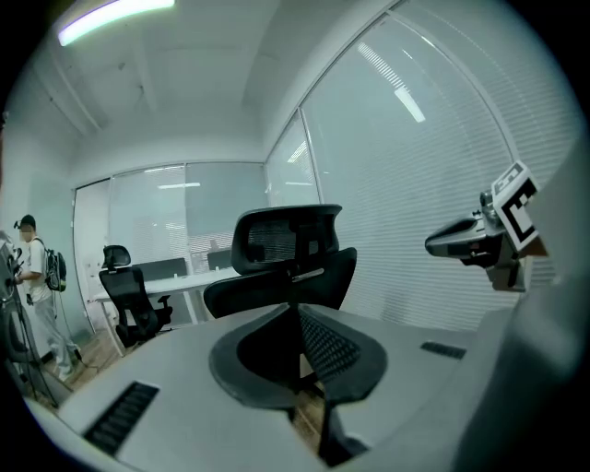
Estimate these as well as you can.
Prompt: For this photo, is the spot at (371, 202) or the spot at (396, 221) closer to the camera?
(A) the spot at (371, 202)
(B) the spot at (396, 221)
Response: B

Prompt: Are the camera and the spot at (184, 193) separated by more than 400 centimetres?
(A) No
(B) Yes
Response: A

Prompt: Guess how far the spot at (333, 191) is from the lens.
(A) 103.7 centimetres
(B) 396.5 centimetres
(C) 53.1 centimetres
(D) 202.8 centimetres
Response: A

Prompt: What is the depth value of the spot at (307, 199)?
(A) 75.2 centimetres
(B) 417.6 centimetres
(C) 235.8 centimetres
(D) 133.1 centimetres
Response: D

Prompt: Find the depth of the spot at (192, 229).
(A) 355.0 centimetres
(B) 168.3 centimetres
Response: B

